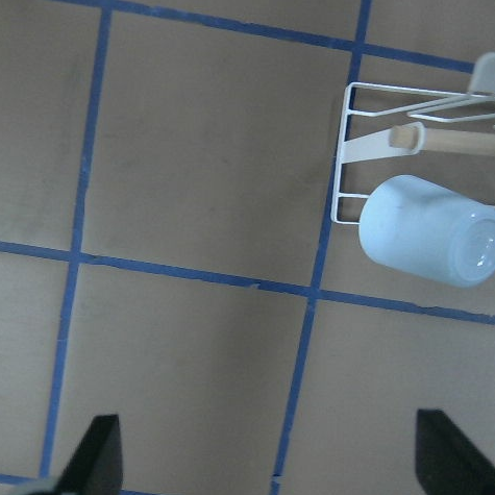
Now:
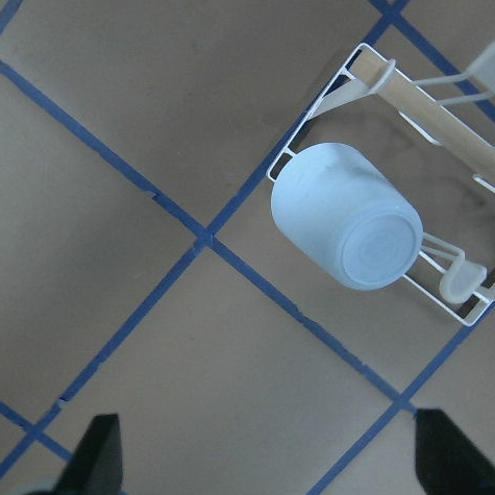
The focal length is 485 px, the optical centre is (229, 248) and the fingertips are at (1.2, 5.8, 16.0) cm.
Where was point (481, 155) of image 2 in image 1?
out of view
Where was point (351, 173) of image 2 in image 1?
[422, 203]
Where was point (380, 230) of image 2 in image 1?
[473, 236]
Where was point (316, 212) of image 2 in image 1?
[414, 246]
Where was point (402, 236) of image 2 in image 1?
[490, 230]
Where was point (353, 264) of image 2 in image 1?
[465, 269]
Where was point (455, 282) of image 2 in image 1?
out of view
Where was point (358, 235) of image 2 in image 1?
[459, 249]
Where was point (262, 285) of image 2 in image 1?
[377, 303]
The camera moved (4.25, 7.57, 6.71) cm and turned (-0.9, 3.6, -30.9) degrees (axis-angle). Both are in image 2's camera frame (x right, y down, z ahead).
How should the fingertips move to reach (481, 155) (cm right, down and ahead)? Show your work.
Same point in image 1: out of view, so can't triangulate
Estimated depth: about 24.3 cm
Right of the camera = (x - centre x) * depth / focal length = (481 - 229) * 24.3 / 485 = 12.6 cm
Down from the camera = (y - centre y) * depth / focal length = (155 - 248) * 24.3 / 485 = -4.7 cm
From the fingertips = (right, down, depth) - fingertips = (12.6, -4.7, 24.3) - (1.2, 5.8, 16.0) = (11.4, -10.5, 8.3) cm
Between the fingers? no
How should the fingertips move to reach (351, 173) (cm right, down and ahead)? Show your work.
Same point in image 1: (422, 203)
Lens distortion: small
Without the rotation = (422, 203) rotated by (0.9, -3.6, 30.9) degrees = (387, 292)
Disparity in y = 292 - 173 = 119 px
Pixels from centre = 292 - 248 = 44 px
Depth = (focal length * move down - pixels from centre * move ahead) / disparity = (485 * 7.57 - 44 * 6.71) / 119 = (3671.45 - 295.24) / 119 = 3376.21 / 119 = 28.4 cm
Right of the camera = (x - centre x) * depth / focal length = (351 - 229) * 28.4 / 485 = 7.1 cm
Down from the camera = (y - centre y) * depth / focal length = (173 - 248) * 28.4 / 485 = -4.4 cm
From the fingertips = (right, down, depth) - fingertips = (7.1, -4.4, 28.4) - (1.2, 5.8, 16.0) = (5.9, -10.2, 12.4) cm
Between the fingers? no
